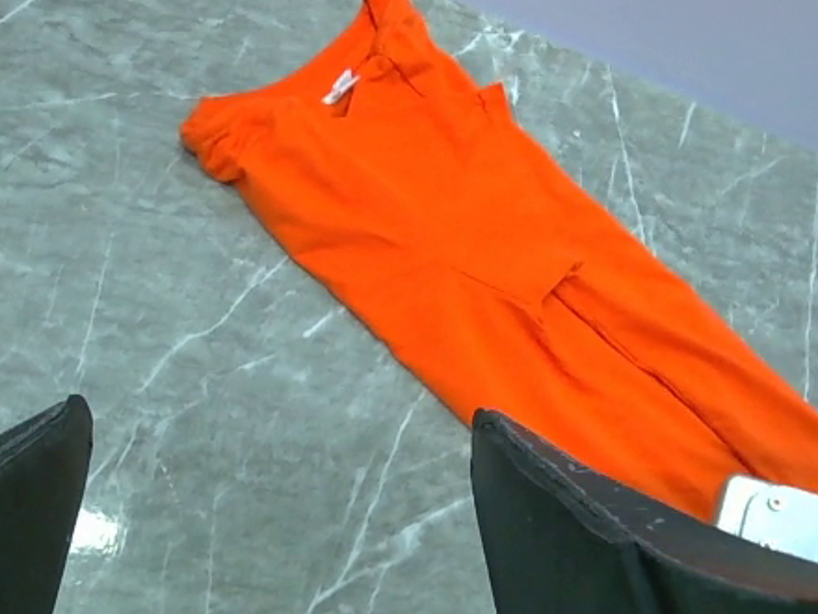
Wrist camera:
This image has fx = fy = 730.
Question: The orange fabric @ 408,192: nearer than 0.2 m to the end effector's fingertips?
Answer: No.

